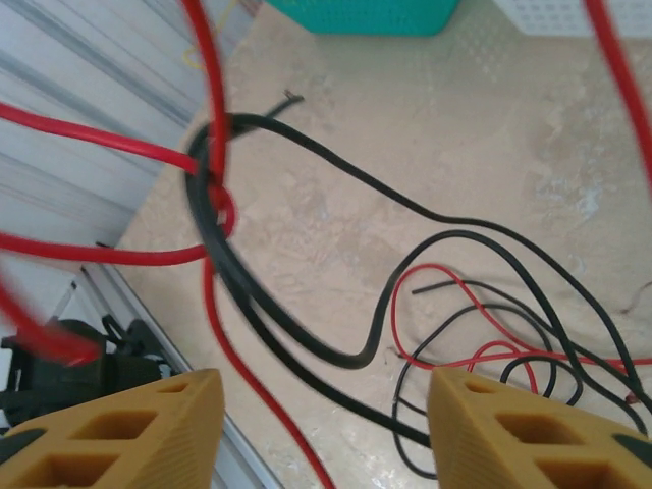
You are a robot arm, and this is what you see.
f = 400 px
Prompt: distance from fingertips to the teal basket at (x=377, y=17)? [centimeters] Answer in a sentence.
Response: The teal basket at (x=377, y=17) lies roughly 40.0 centimeters from the fingertips.

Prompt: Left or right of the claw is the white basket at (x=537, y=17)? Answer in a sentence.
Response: In this image, the white basket at (x=537, y=17) sits on the gripper's right.

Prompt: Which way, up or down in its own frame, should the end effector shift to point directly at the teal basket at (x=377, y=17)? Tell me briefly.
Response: Go up.

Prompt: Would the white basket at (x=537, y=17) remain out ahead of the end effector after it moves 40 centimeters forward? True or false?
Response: false

